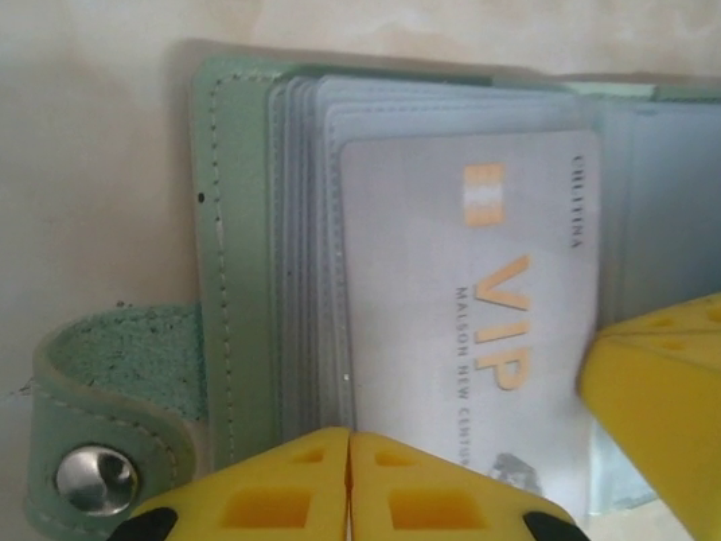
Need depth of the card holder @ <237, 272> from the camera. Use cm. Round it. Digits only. 9
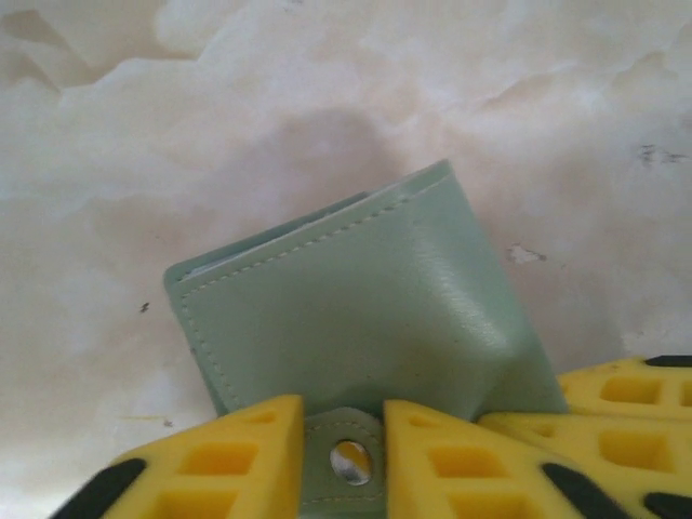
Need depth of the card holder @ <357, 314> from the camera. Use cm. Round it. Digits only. 9
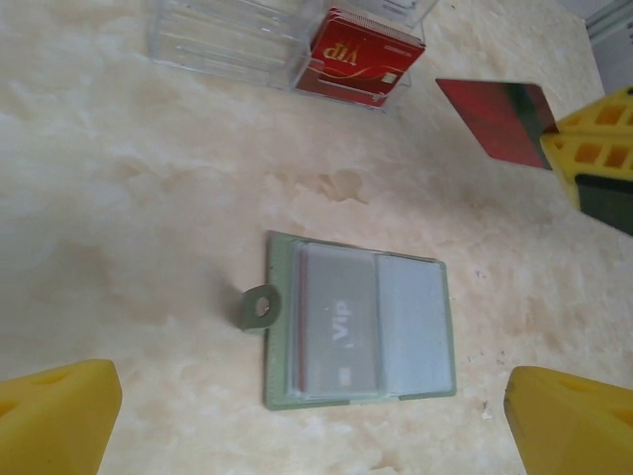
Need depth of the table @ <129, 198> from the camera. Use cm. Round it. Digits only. 21
